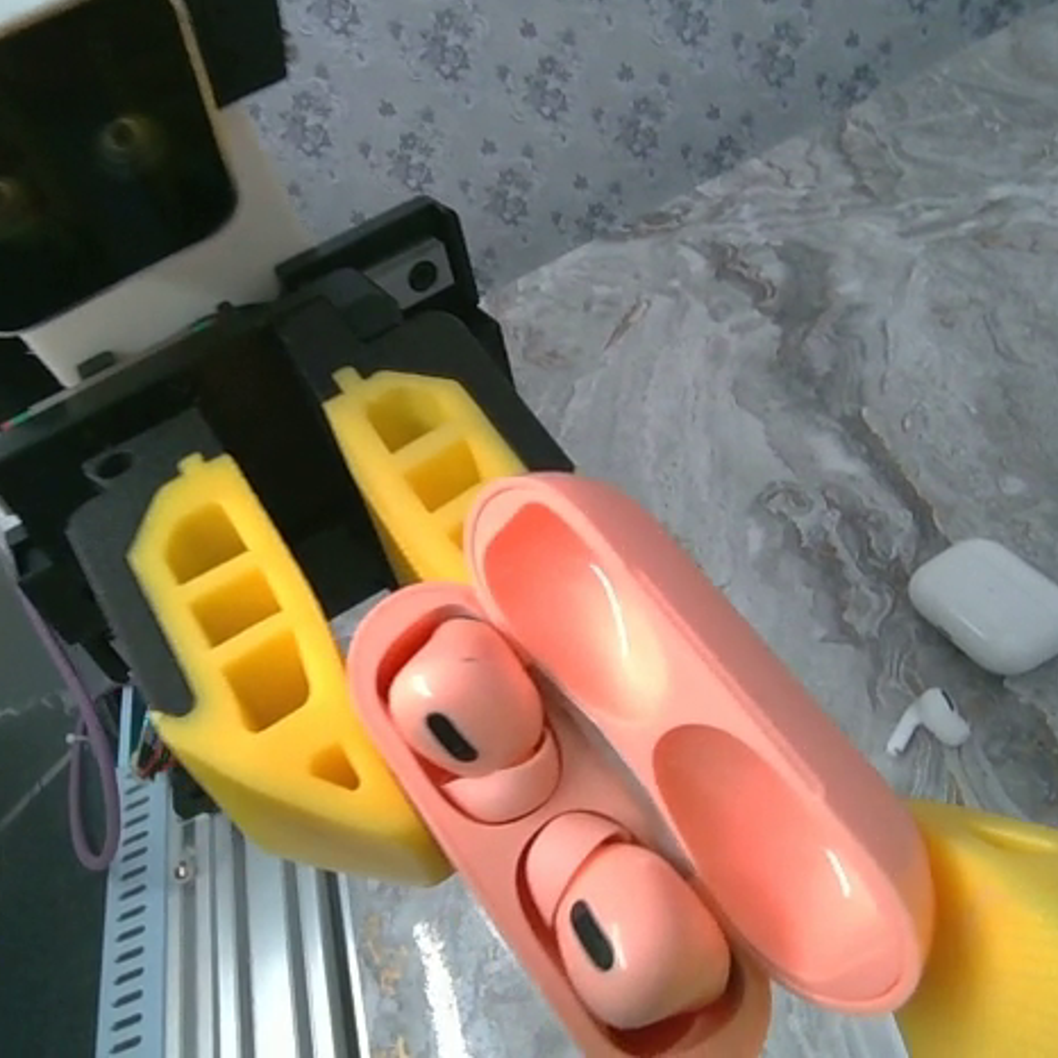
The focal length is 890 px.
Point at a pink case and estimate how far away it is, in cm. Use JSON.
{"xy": [791, 836], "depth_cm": 8.2}
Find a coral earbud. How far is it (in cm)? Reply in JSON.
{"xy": [466, 707], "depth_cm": 9.3}
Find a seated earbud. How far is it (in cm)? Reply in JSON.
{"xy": [643, 945], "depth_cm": 8.3}
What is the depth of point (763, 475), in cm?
47.4
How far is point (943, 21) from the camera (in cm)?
68.7
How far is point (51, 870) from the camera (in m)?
0.517
